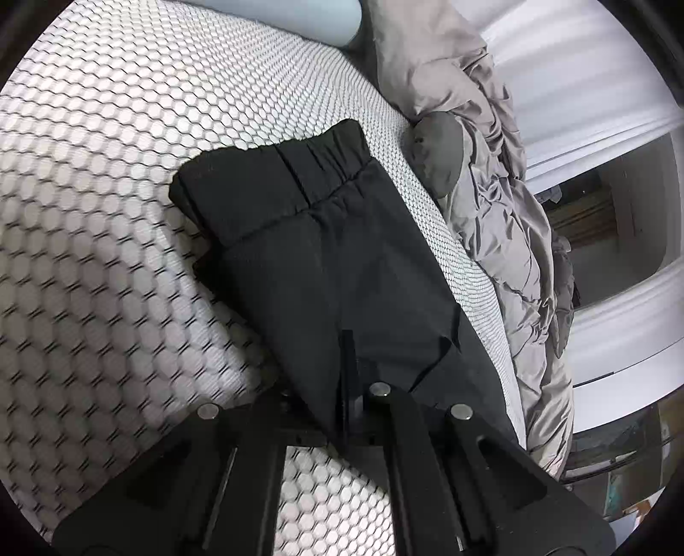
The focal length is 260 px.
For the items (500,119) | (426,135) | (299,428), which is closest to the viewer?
(299,428)

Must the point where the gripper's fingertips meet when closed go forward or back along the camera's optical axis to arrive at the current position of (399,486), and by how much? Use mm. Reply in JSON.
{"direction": "back", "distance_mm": 89}

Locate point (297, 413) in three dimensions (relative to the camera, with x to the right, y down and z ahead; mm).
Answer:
(-11, 42, 71)

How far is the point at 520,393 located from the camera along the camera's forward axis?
54.4 cm

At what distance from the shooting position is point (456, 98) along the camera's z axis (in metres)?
0.440

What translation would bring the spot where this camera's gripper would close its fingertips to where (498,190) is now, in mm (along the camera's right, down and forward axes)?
(408, -239, 413)

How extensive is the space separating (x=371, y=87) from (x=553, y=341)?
830mm

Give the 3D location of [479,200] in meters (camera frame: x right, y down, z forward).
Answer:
(0.297, -0.149, 0.471)

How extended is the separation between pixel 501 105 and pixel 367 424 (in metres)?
0.786

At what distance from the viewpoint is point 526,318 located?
56.5cm

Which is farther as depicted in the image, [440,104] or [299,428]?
[440,104]

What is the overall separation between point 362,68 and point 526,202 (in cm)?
58.0

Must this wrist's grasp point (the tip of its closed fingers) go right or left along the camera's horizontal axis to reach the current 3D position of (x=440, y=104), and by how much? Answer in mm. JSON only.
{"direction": "right", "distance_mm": 220}

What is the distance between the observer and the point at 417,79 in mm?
397

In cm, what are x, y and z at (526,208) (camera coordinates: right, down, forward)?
(56.0, -18.8, 60.5)

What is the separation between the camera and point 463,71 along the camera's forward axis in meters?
0.469

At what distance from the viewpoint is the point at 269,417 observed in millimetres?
67

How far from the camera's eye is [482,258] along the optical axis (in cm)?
49.5

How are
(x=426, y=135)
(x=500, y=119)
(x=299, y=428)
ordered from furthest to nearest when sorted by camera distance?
(x=500, y=119) > (x=426, y=135) > (x=299, y=428)

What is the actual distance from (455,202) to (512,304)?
343 mm

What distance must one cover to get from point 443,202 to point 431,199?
0.021 m

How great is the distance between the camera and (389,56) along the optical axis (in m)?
0.372

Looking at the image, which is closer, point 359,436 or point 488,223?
point 359,436

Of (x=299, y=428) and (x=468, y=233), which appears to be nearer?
(x=299, y=428)

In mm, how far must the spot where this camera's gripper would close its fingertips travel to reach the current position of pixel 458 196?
396

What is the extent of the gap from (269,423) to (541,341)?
80.7 cm

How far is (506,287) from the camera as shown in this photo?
548mm
